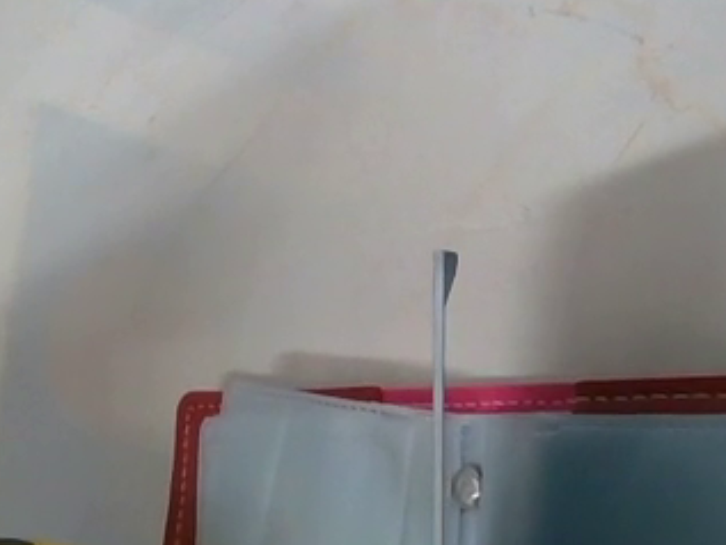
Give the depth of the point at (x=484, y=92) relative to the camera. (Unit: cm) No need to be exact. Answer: Its depth is about 16 centimeters.
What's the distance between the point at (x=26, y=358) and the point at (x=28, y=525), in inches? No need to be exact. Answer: They're about 2 inches apart.
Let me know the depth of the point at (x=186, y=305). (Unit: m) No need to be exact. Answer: 0.22 meters or so.
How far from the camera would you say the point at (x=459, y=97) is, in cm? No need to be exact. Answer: It's roughly 16 centimeters from the lens.
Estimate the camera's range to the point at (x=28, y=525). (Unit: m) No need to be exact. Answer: Looks like 0.28 meters.
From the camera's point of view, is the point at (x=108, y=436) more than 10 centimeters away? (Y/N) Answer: Y
